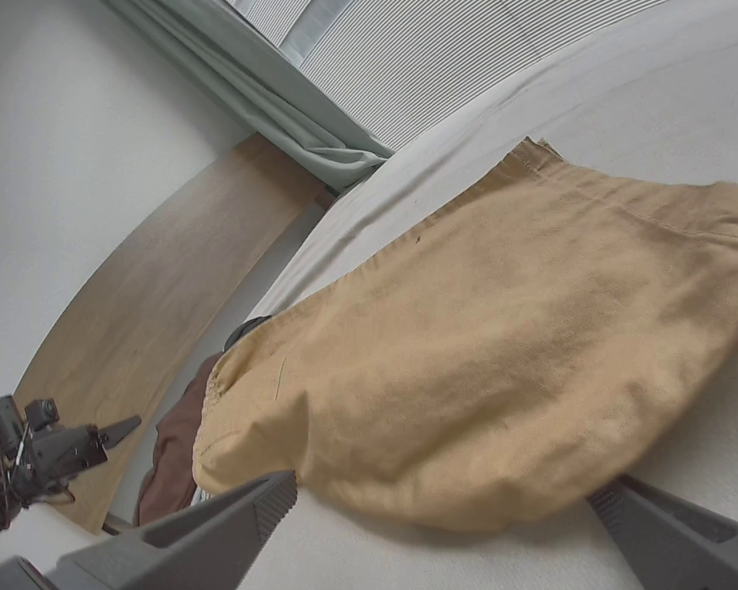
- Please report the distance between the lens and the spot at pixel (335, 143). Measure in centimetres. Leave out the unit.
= 115.7
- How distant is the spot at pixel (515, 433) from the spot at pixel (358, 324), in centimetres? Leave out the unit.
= 16.3
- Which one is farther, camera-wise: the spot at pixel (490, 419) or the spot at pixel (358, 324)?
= spot at pixel (358, 324)
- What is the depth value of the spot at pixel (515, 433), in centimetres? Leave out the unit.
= 8.5
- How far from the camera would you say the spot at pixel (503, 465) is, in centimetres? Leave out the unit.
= 7.9
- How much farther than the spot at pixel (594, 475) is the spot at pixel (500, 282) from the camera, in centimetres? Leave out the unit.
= 8.7
